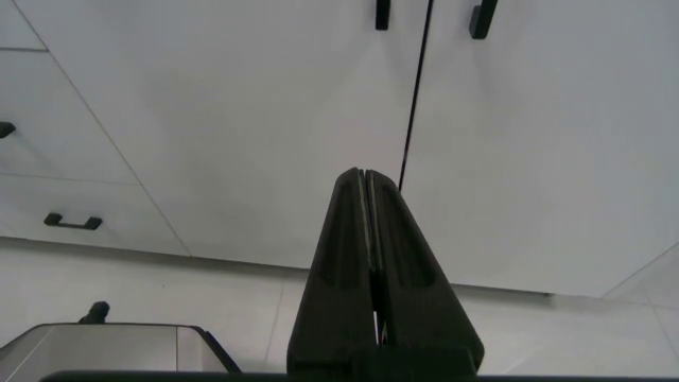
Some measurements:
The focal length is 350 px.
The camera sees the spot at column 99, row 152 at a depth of 45.5 centimetres.
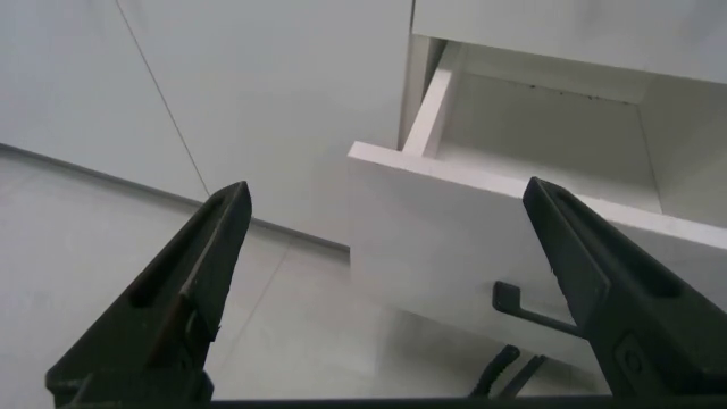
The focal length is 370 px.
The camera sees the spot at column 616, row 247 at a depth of 9.4 centimetres.
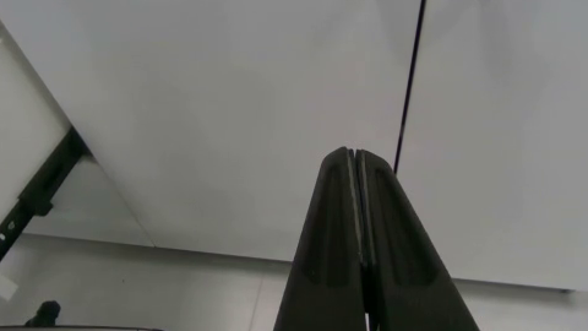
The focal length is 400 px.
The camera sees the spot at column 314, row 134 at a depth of 42.5 centimetres.
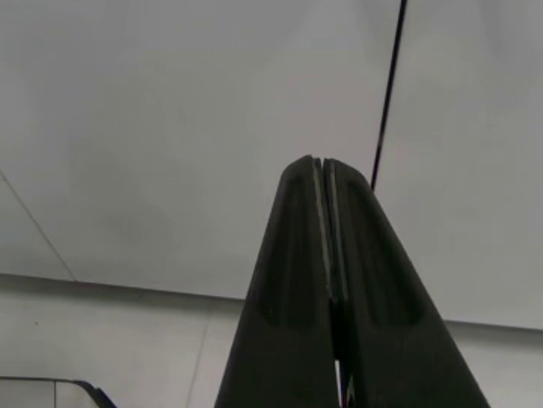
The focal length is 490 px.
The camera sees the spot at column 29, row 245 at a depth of 60.8 centimetres.
